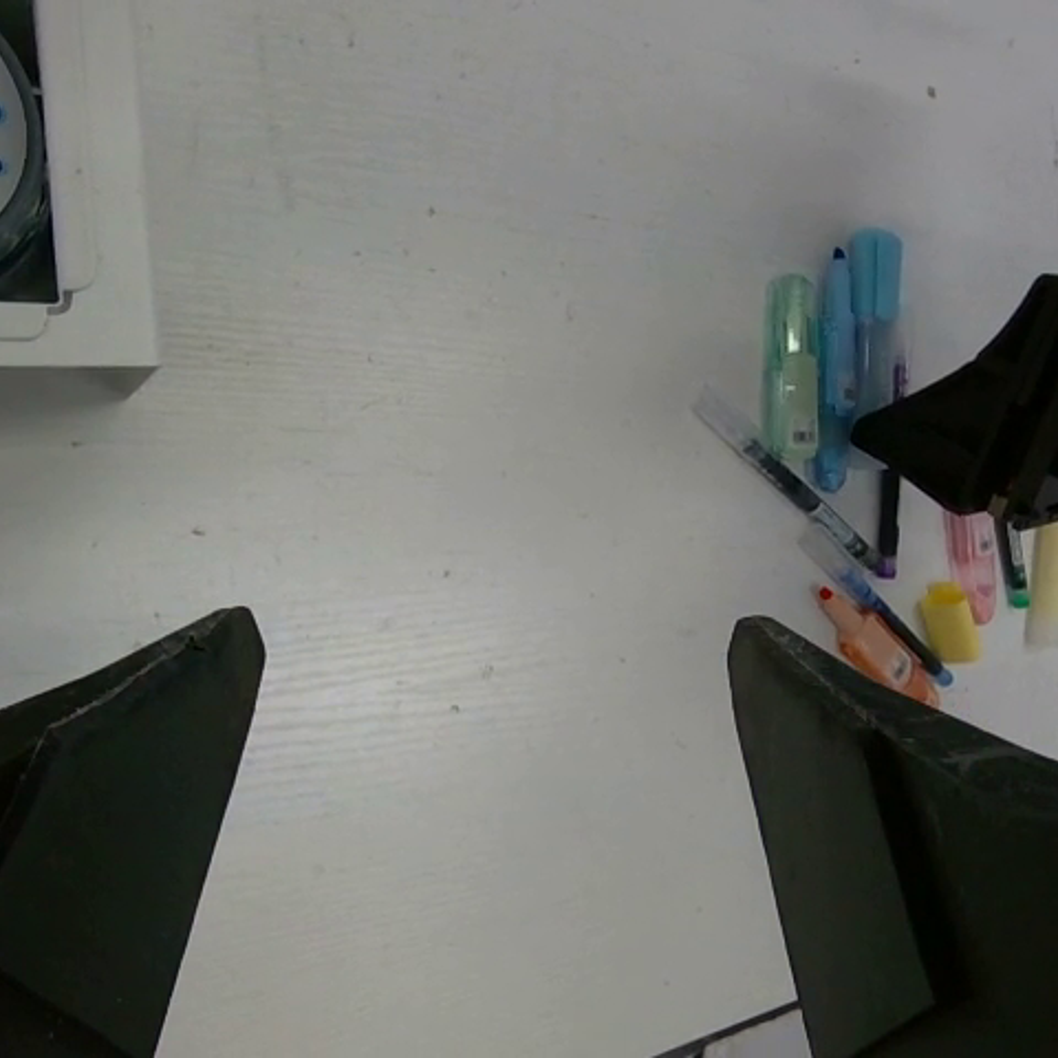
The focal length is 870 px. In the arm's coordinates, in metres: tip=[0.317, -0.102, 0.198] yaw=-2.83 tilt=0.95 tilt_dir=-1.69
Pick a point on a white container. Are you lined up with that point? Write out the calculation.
White container: at (80, 309)
Going straight down, the gripper lands at: (255, 562)
Gap right in the image ≈ -0.061 m
Gap up in the image ≈ 0.059 m
Image right, in the arm's axes = (cos(yaw), sin(yaw)) = (cos(-2.83), sin(-2.83)) = (-0.952, -0.307)
Image up, in the arm's axes = (-sin(yaw), cos(yaw)) = (0.307, -0.952)
Move = gap right × image right + gap up × image up = -0.061 × (-0.952, -0.307) + 0.059 × (0.307, -0.952) = (0.076, -0.037) m
Target = tip + move = (0.317, -0.102) + (0.076, -0.037) = (0.393, -0.139) m
Length of the move = √(0.076² + (-0.037)²) = 0.085 m
Lined up (within 0.02 m)? 0.085 ≥ 0.02, so no
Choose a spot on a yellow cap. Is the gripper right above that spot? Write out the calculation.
Yellow cap: at (946, 616)
Going straight down, the gripper lands at: (255, 562)
Gap right in the image ≈ 0.362 m
Gap up in the image ≈ -0.042 m
Image right, in the arm's axes = (cos(yaw), sin(yaw)) = (cos(-2.83), sin(-2.83)) = (-0.952, -0.307)
Image up, in the arm's axes = (-sin(yaw), cos(yaw)) = (0.307, -0.952)
Move = gap right × image right + gap up × image up = 0.362 × (-0.952, -0.307) + (-0.042) × (0.307, -0.952) = (-0.358, -0.071) m
Target = tip + move = (0.317, -0.102) + (-0.358, -0.071) = (-0.041, -0.173) m
Length of the move = √((-0.358)² + (-0.071)²) = 0.365 m
Lined up (within 0.02 m)? 0.365 ≥ 0.02, so no
